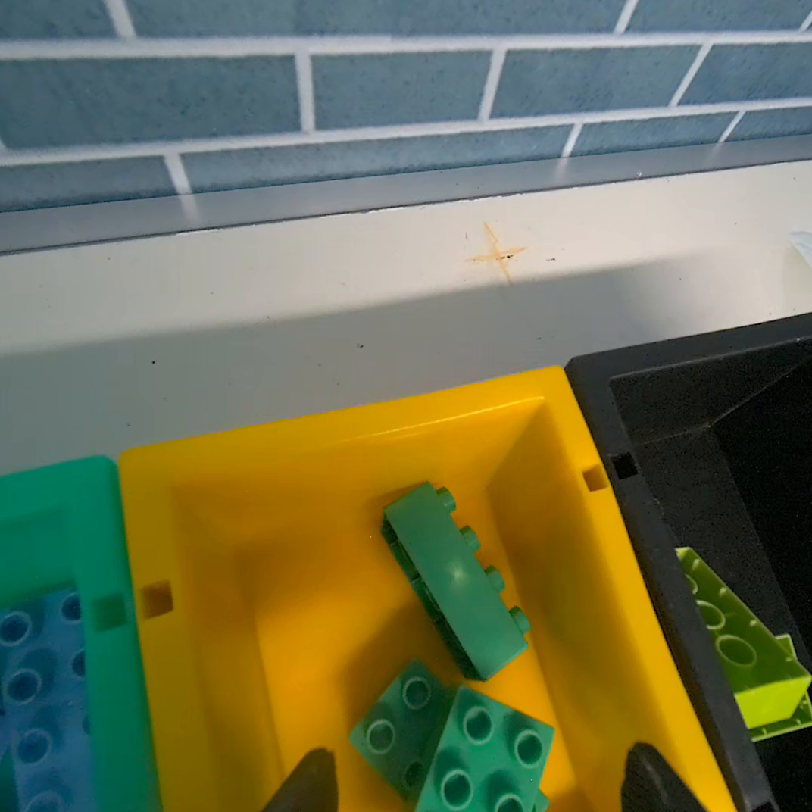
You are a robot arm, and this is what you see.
From the camera's view, does the blue brick at [49, 102] add to the count of things on the gripper's left side?
a: no
b: yes
b
With x increasing rightward, is the step dx from the light blue lego at [34, 629] to the image centre positive?
a: no
b: yes
b
